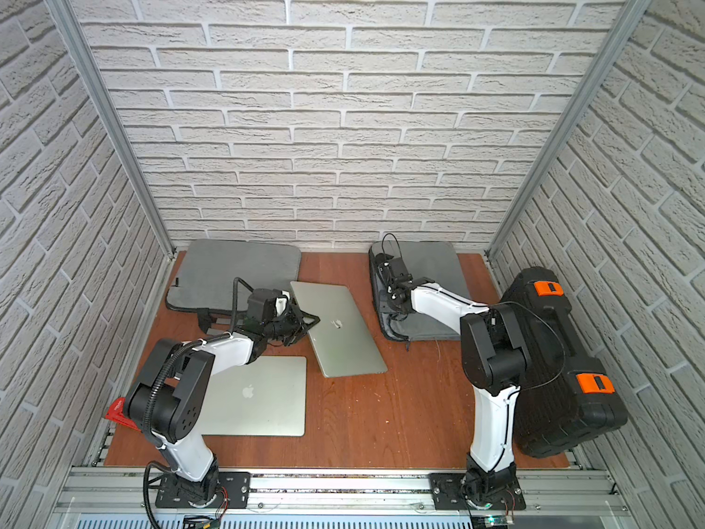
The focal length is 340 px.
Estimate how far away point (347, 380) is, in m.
0.93
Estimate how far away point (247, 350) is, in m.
0.68
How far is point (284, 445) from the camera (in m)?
0.82
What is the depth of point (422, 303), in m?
0.72
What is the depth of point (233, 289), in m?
0.77
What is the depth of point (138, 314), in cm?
107.5
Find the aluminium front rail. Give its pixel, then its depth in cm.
(75, 499), 74.3 cm
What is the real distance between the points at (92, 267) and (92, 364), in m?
0.24
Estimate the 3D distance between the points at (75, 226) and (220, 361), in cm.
50.7
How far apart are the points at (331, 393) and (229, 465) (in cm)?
29.8
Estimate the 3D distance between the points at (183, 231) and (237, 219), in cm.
21.0
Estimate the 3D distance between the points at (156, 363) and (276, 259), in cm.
71.9
